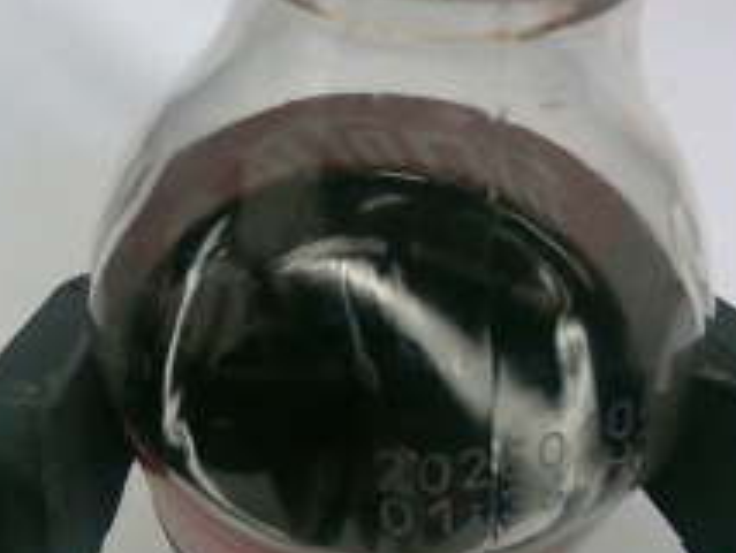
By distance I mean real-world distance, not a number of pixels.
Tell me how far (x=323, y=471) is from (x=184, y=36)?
277mm

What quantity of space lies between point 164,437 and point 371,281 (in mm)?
25

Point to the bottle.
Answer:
(402, 285)

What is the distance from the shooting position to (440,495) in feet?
0.221

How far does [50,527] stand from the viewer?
2.75 inches

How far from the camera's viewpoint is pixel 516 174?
67 millimetres

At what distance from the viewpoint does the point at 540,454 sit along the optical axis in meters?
0.068

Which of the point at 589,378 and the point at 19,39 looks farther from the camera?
the point at 19,39

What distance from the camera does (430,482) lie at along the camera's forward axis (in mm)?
67

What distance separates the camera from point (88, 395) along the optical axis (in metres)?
0.077

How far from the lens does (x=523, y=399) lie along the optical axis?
0.220 ft

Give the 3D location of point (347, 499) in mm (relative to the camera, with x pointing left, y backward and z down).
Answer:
(2, -67, 20)

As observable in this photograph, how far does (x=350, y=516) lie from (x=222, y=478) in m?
0.012

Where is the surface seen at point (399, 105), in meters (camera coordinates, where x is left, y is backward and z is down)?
(-0.002, -0.063, -0.014)

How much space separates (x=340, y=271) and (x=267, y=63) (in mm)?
19

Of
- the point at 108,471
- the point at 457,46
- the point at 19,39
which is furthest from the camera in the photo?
the point at 19,39

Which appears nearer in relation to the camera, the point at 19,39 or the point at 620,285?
the point at 620,285

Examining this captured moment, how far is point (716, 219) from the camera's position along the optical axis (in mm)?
255
